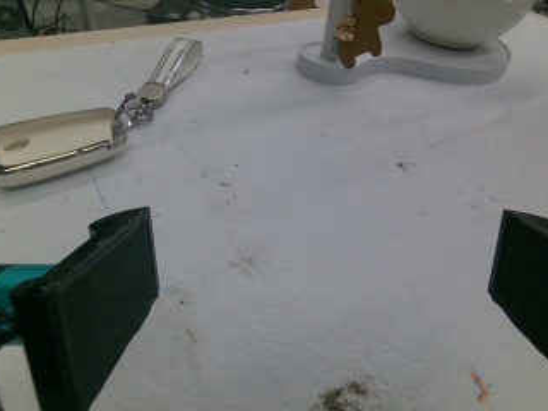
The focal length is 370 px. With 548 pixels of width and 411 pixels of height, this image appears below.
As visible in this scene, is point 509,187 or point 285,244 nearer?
point 285,244

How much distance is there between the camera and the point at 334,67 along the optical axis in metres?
0.305

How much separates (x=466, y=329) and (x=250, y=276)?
97 millimetres

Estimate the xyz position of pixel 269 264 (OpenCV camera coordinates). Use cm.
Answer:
(-0.2, 2.7, 17.3)

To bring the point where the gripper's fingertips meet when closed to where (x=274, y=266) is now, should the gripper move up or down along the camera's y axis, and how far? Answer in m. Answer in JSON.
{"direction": "down", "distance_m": 0.021}

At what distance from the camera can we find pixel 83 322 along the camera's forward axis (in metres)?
0.062

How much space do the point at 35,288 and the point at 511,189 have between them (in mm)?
259

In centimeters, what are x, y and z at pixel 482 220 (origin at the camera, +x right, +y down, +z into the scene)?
(12.0, 0.8, 20.9)

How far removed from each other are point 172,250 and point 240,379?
67 millimetres

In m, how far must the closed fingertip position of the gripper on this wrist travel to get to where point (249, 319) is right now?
0.060

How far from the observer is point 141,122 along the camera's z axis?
244 mm

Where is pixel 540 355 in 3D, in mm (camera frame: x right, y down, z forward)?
(112, 63, 152)

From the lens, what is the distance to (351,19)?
28.1 cm

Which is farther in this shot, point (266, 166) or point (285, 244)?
point (266, 166)

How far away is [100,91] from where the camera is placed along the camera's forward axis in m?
0.267

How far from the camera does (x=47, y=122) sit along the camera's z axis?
0.212m

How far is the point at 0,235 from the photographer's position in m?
0.171

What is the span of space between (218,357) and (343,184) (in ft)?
0.403

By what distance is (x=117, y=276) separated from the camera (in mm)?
73

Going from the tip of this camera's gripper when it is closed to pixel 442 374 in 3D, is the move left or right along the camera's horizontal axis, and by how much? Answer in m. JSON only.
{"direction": "right", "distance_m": 0.053}

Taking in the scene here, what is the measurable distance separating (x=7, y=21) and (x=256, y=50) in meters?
1.339

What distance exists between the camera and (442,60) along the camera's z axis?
0.341 m

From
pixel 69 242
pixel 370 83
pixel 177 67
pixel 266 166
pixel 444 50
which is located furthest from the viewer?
pixel 444 50

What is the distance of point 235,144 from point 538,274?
187 millimetres

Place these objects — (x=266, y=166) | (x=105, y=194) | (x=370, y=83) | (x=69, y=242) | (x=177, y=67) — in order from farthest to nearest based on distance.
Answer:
(x=370, y=83) → (x=177, y=67) → (x=266, y=166) → (x=105, y=194) → (x=69, y=242)

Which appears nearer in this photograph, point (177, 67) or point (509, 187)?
point (509, 187)

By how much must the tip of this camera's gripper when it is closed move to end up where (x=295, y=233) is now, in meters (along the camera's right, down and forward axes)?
(-0.002, 0.007, 0.075)
